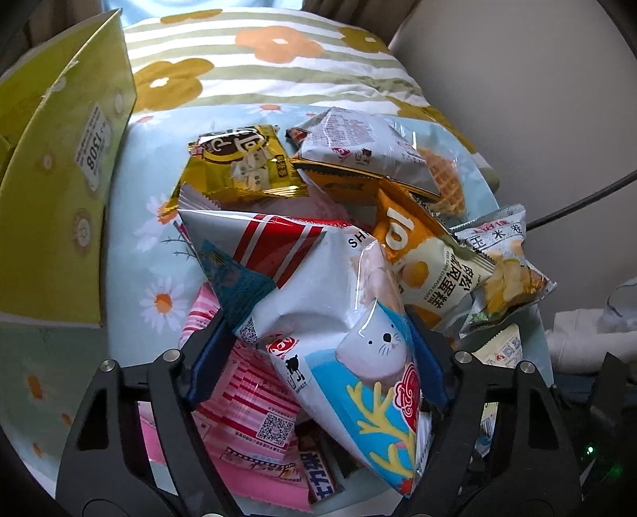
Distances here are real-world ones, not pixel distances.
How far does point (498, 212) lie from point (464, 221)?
0.060 metres

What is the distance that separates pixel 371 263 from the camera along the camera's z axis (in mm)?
92

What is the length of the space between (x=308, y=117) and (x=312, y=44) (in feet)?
2.112

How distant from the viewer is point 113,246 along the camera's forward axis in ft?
0.481

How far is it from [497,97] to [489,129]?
4.80 inches

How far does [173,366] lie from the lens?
0.064 metres

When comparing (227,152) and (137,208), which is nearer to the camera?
(227,152)

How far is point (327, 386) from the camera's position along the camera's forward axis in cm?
6.9

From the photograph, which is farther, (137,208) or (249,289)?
(137,208)

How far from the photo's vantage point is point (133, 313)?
0.138m

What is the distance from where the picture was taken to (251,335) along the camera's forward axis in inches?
3.47

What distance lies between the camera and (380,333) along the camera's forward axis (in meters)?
0.078

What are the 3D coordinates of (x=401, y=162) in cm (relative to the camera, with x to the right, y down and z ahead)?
(5.7, -5.5, 15.5)

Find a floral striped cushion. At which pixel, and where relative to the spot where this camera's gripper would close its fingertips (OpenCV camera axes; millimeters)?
(259,64), offset (-160, -527, 397)

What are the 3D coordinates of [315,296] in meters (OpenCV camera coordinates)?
(-0.001, 0.018, 0.084)

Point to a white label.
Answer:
(93, 147)

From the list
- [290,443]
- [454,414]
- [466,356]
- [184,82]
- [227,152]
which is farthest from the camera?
[184,82]

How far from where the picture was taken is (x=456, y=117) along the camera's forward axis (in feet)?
2.337

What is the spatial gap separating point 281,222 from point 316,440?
6.14 inches

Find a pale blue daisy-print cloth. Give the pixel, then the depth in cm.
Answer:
[131,223], 15.8 cm

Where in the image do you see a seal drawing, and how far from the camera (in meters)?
(373, 348), 0.075 meters

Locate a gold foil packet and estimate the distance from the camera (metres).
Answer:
[239,163], 0.140 metres
